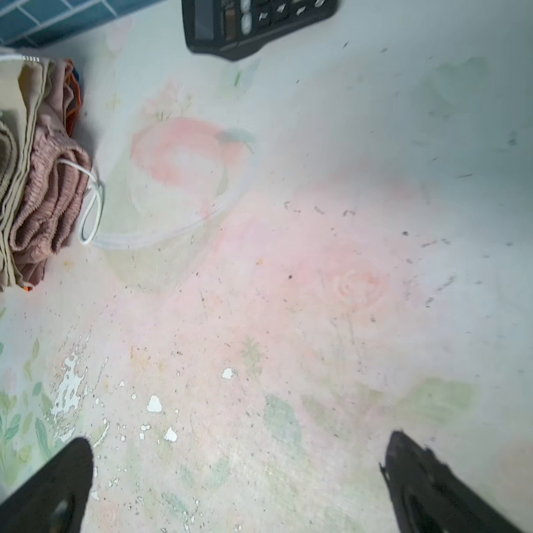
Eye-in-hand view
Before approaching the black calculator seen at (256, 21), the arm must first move 2.6cm to the right and 16.2cm up.
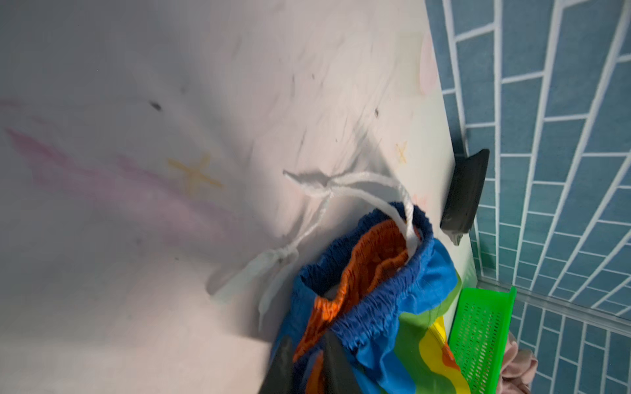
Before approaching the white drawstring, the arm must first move 2.7cm to the right and 3.2cm up.
